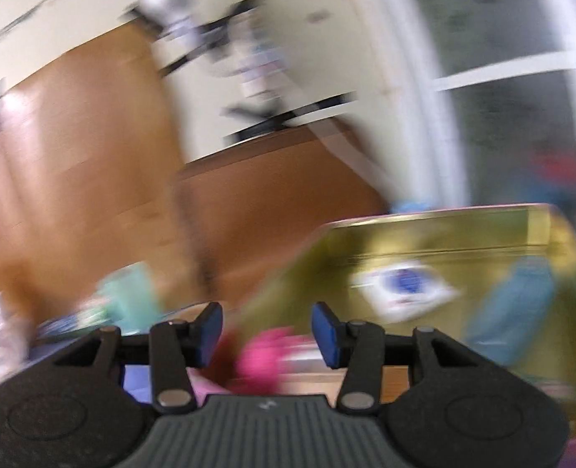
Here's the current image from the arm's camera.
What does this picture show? It shows a blurry close view past a two-fingered gripper towards an open container holding assorted items, with brown panels behind.
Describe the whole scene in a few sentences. An open olive-coloured bin with several blurry items inside, including something white and something blue, sits on the right. Brown panels and a pale wall stand behind it, with a blurry jumble of coloured things on the left. The dark gripper's two fingers stick up at the bottom of the view.
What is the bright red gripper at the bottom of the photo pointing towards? The gripper at the bottom is black or dark grey, not bright red, and it points towards the open container and the clutter beside it.
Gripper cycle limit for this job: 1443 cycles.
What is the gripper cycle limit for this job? The gripper cycle limit is 1443 cycles.
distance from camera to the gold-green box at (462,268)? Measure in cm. 33.4
